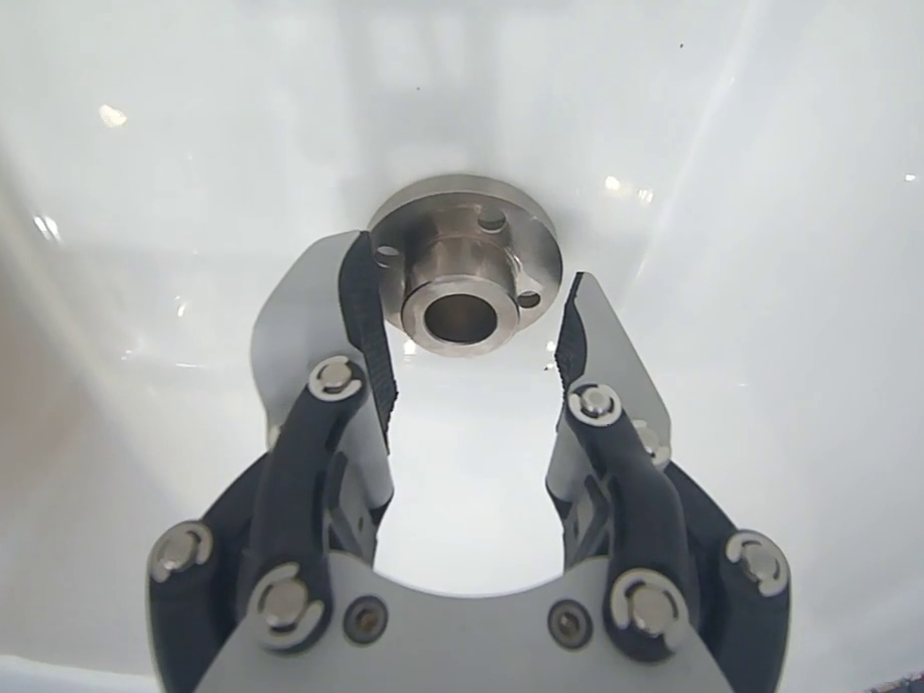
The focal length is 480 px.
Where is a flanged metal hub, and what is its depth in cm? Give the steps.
Pixel: (465, 254)
Endpoints: (450, 174), (486, 353)
Apparent size = √((486 - 450)² + (353 - 174)²) = 183 px
Actual size ≈ 4.8 cm
Depth = focal length × actual size / apparent size = 480 × 4.8 / 183 = 12.6 cm
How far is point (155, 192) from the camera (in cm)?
12.2
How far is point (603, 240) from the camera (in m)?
0.136
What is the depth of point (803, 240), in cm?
13.7
